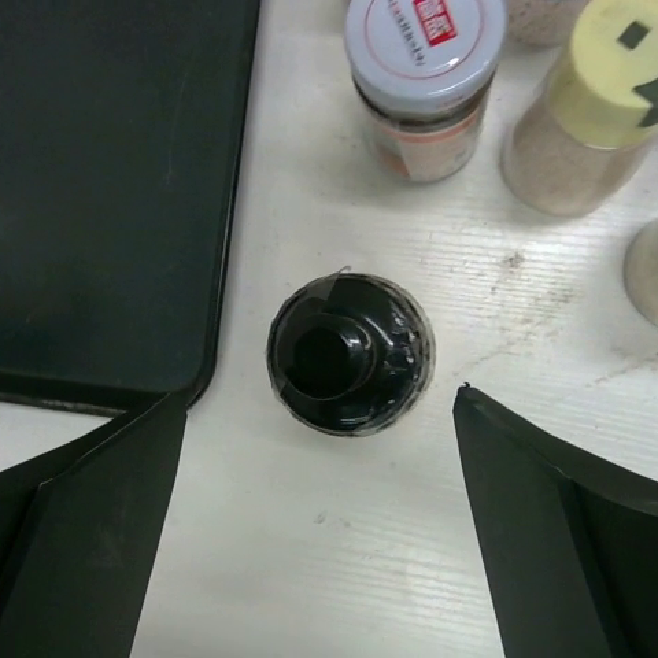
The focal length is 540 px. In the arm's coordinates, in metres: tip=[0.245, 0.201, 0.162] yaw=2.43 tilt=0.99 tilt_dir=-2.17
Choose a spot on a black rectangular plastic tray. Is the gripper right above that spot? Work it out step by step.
Black rectangular plastic tray: pixel (69, 129)
Spot straight below the gripper: (323, 402)
Error right in the image ≈ -0.185 m
Error up in the image ≈ 0.167 m
Image right, in the arm's axes = (cos(yaw), sin(yaw)) = (cos(2.43), sin(2.43)) = (-0.757, 0.653)
Image up, in the arm's axes = (-sin(yaw), cos(yaw)) = (-0.653, -0.757)
Move = error right × image right + error up × image up = -0.185 × (-0.757, 0.653) + 0.167 × (-0.653, -0.757) = (0.031, -0.247) m
New position = tip + move = (0.245, 0.201) + (0.031, -0.247) = (0.276, -0.046) m
Distance to move = √(0.031² + (-0.247)²) = 0.249 m
Lined up (within 0.02 m)? 0.249 ≥ 0.02, so no
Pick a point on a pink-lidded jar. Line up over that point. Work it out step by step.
Pink-lidded jar: pixel (422, 55)
Spot straight below the gripper: (323, 402)
Error right in the image ≈ 0.032 m
Error up in the image ≈ 0.129 m
Image right, in the arm's axes = (cos(yaw), sin(yaw)) = (cos(2.43), sin(2.43)) = (-0.757, 0.653)
Image up, in the arm's axes = (-sin(yaw), cos(yaw)) = (-0.653, -0.757)
Move = error right × image right + error up × image up = 0.032 × (-0.757, 0.653) + 0.129 × (-0.653, -0.757) = (-0.108, -0.077) m
New position = tip + move = (0.245, 0.201) + (-0.108, -0.077) = (0.137, 0.124) m
Distance to move = √((-0.108)² + (-0.077)²) = 0.133 m
Lined up before the move (within 0.02 m)? 0.133 ≥ 0.02, so no
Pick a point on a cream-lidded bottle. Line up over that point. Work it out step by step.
Cream-lidded bottle: pixel (636, 55)
Spot straight below the gripper: (323, 402)
Error right in the image ≈ 0.103 m
Error up in the image ≈ 0.114 m
Image right, in the arm's axes = (cos(yaw), sin(yaw)) = (cos(2.43), sin(2.43)) = (-0.757, 0.653)
Image up, in the arm's axes = (-sin(yaw), cos(yaw)) = (-0.653, -0.757)
Move = error right × image right + error up × image up = 0.103 × (-0.757, 0.653) + 0.114 × (-0.653, -0.757) = (-0.152, -0.019) m
New position = tip + move = (0.245, 0.201) + (-0.152, -0.019) = (0.093, 0.182) m
Distance to move = √((-0.152)² + (-0.019)²) = 0.153 m
Lined up before the move (within 0.02 m)? 0.153 ≥ 0.02, so no
